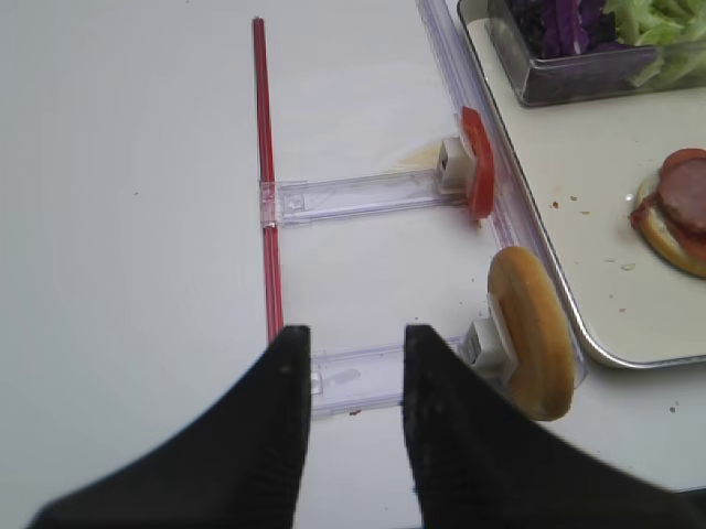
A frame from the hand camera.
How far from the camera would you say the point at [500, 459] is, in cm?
7 cm.
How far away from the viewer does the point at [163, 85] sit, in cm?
48 cm.
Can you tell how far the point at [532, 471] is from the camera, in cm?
6 cm.
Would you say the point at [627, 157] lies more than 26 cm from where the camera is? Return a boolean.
True
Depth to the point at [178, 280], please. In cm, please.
37 cm.
